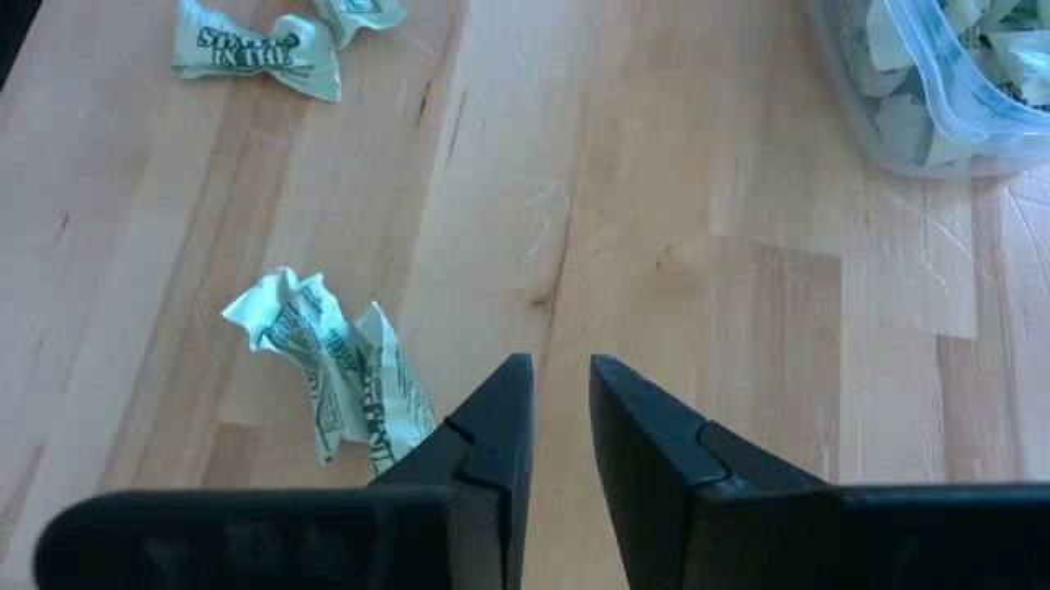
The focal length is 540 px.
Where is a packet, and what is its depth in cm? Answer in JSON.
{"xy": [220, 49], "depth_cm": 16.5}
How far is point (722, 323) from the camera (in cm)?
16.2
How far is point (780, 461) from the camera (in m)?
0.066
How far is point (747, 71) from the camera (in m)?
0.183
